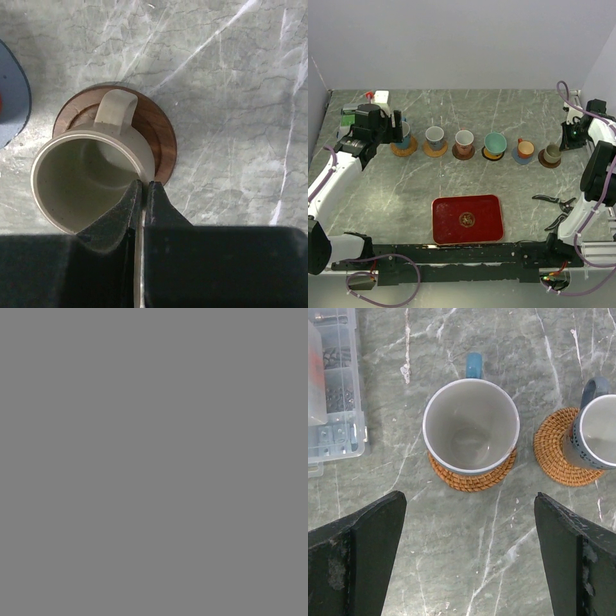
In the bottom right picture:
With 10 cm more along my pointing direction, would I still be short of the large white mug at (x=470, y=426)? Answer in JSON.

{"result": true}

